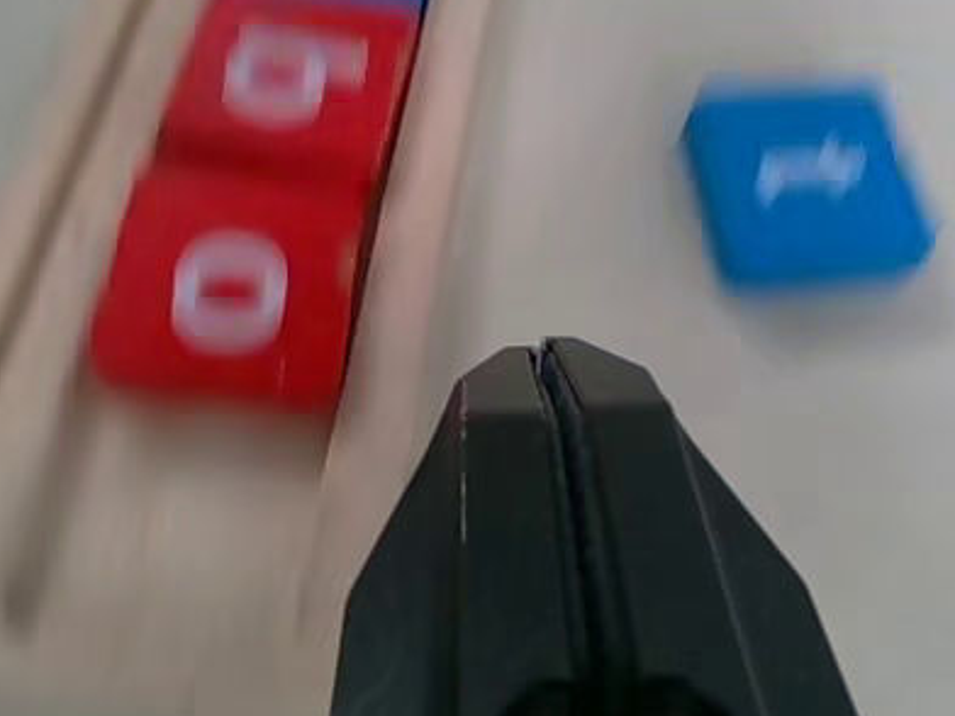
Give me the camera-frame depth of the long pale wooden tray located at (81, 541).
about 13.3 cm
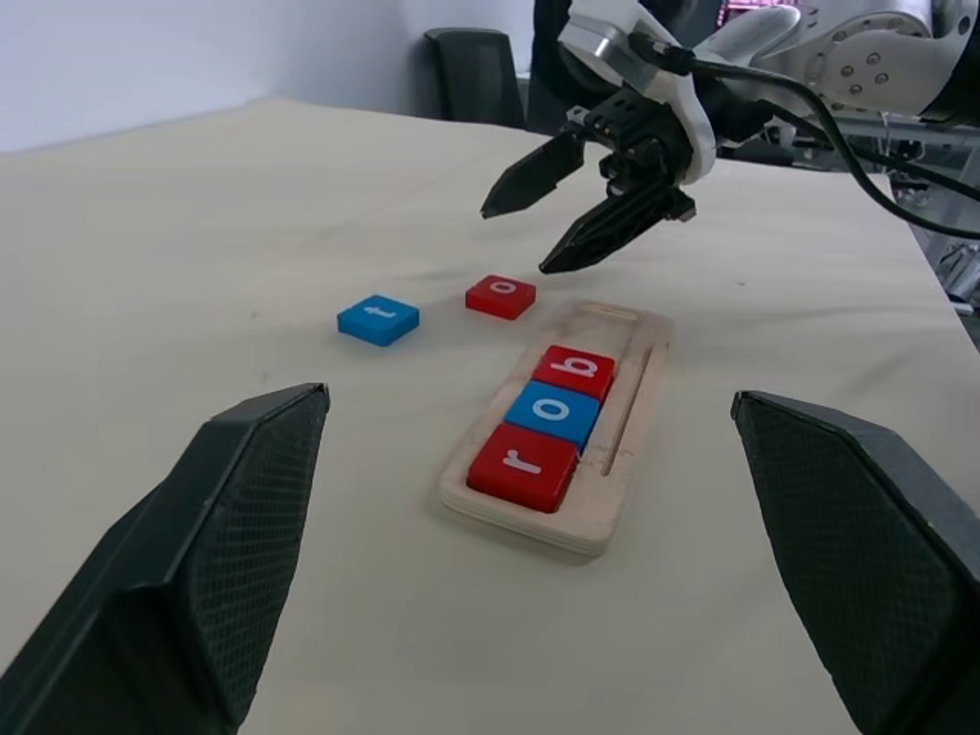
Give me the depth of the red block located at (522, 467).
about 21.5 cm
